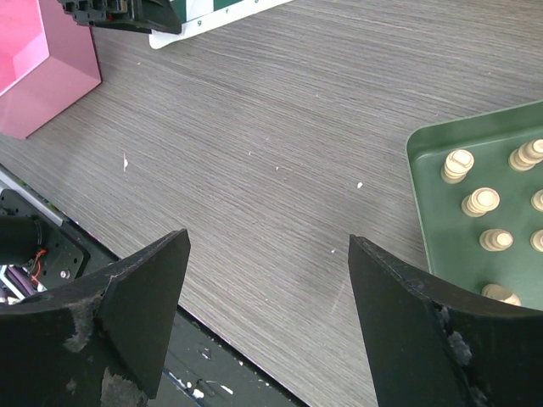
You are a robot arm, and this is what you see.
Input: Which is farther from the fingertips of the gripper in this image, the green tray @ (490, 135) or the pink box @ (47, 55)?
Output: The pink box.
Input: Which way in the image, up or down, should the robot move the green tray @ (490, 135) to put it at the small cream knob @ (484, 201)?
Output: Down.
Input: Does the small cream knob lie farther from the camera than the pink box @ (47, 55), or closer to it?
Output: Closer.
Input: In the photo, does the small cream knob lie right or left of the pink box @ (47, 55)?
Output: Right.
